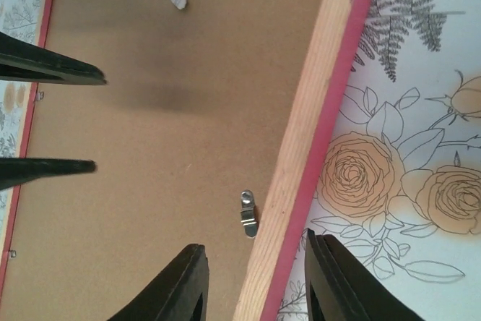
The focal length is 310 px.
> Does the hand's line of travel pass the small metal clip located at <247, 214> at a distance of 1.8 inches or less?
Yes
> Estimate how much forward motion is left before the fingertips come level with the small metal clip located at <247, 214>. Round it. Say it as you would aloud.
Two inches
